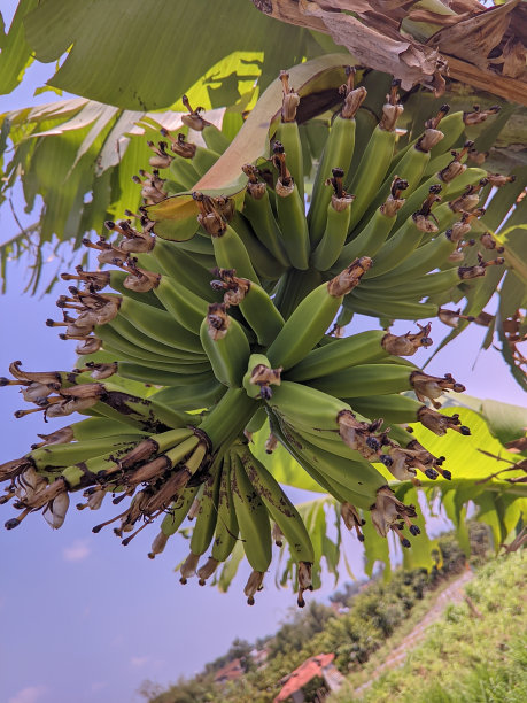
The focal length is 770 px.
- Can you estimate how long the brown dried blossom tip at [409, 463] is?
- 4.2 centimeters
- Which of these is closer to the viewer: the unripe banana at [335, 157] or the brown dried blossom tip at [409, 463]?
- the brown dried blossom tip
